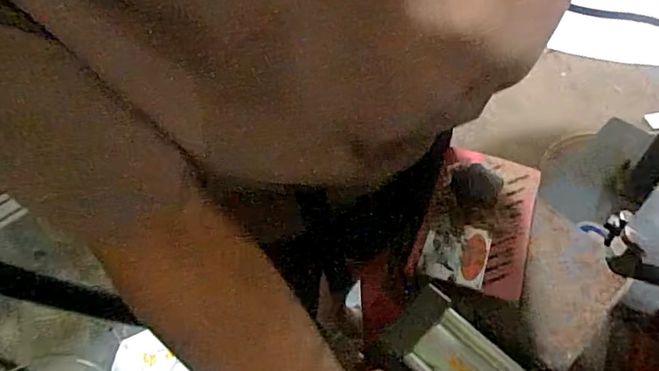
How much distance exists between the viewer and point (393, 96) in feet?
1.23

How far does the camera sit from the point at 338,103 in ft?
1.20

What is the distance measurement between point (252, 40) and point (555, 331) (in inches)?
18.91

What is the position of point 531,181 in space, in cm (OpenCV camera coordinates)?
(27.0, -0.5, 66.7)

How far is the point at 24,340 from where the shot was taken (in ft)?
4.61

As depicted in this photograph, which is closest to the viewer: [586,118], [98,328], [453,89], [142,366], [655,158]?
[453,89]

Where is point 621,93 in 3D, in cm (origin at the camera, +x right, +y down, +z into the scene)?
(107.5, -33.9, 183.7)

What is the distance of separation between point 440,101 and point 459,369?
22.3 cm

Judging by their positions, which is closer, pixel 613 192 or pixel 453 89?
pixel 453 89

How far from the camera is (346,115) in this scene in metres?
0.38

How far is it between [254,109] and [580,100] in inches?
74.91

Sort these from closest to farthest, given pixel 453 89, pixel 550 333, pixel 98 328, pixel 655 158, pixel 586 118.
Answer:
pixel 453 89 → pixel 550 333 → pixel 655 158 → pixel 98 328 → pixel 586 118

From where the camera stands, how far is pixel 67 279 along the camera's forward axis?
473 mm

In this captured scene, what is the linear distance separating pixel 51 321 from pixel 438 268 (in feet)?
4.46

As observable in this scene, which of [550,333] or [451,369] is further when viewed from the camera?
[550,333]

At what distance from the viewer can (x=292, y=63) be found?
0.32m

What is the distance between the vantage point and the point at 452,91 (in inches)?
15.04

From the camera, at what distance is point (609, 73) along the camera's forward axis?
1.86 metres

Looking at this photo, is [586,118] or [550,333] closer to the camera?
[550,333]

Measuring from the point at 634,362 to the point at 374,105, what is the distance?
1.162 feet

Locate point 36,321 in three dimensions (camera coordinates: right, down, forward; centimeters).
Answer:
(-85.4, 39.6, 145.5)

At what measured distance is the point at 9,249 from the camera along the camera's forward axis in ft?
1.38

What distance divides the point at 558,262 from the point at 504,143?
149.5 centimetres
